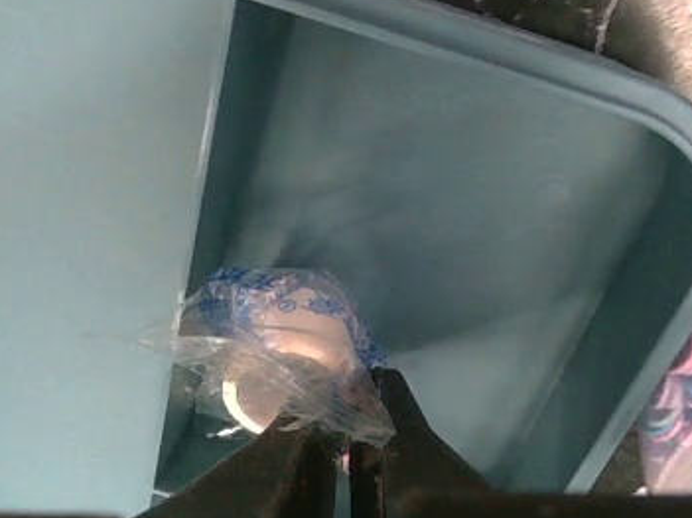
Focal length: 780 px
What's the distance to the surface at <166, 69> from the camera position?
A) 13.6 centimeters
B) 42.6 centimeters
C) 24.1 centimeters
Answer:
A
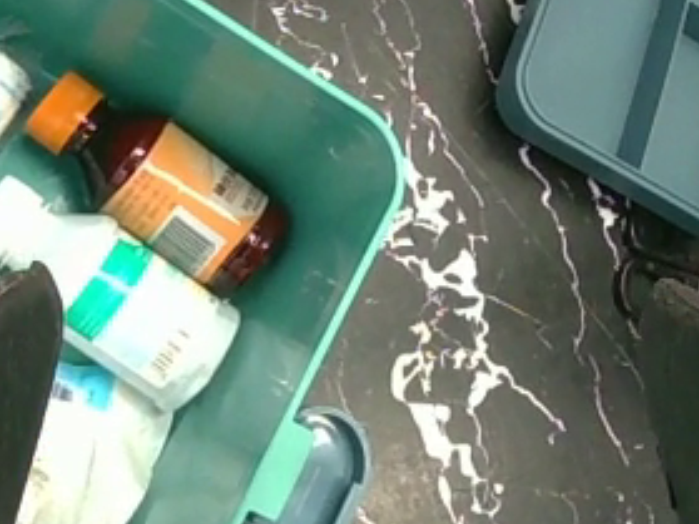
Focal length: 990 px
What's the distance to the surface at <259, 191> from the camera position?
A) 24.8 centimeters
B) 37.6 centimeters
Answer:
B
